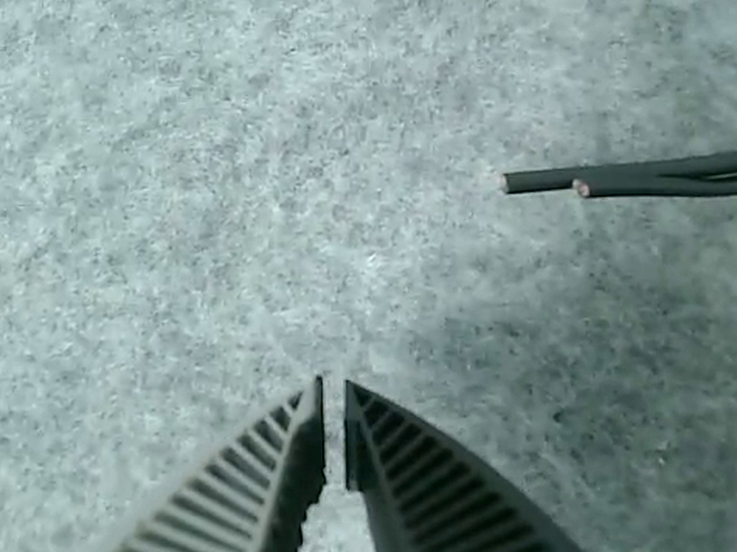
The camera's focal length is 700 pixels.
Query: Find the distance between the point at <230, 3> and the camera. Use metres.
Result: It's roughly 0.171 metres from the lens.
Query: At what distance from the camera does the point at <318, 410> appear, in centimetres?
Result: Close to 11.7 centimetres.
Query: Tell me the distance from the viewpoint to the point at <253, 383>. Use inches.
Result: The point at <253, 383> sits about 6.0 inches away.
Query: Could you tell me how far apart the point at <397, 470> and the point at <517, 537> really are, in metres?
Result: Roughly 0.021 metres in a straight line.
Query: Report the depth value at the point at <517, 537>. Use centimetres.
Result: I'd say 8.8 centimetres.
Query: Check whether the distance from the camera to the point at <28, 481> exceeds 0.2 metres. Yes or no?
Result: No
